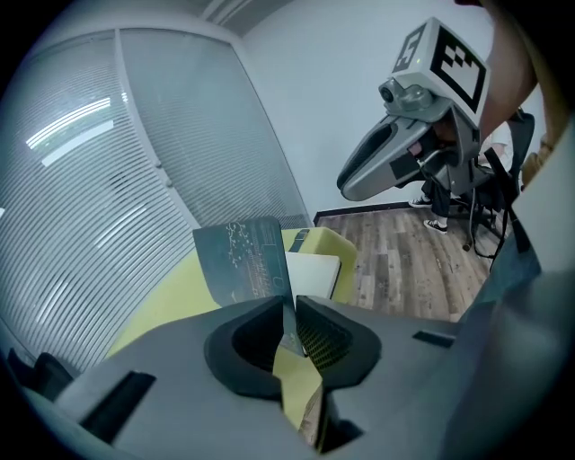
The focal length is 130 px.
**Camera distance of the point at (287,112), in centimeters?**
Roughly 105.8cm.

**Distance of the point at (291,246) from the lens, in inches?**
Roughly 11.3in.

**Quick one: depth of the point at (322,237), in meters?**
Roughly 0.285m.

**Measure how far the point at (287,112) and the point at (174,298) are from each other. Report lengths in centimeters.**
Roughly 155.2cm.

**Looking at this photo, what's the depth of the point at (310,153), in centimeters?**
Roughly 125.9cm.

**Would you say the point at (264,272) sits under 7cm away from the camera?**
No.

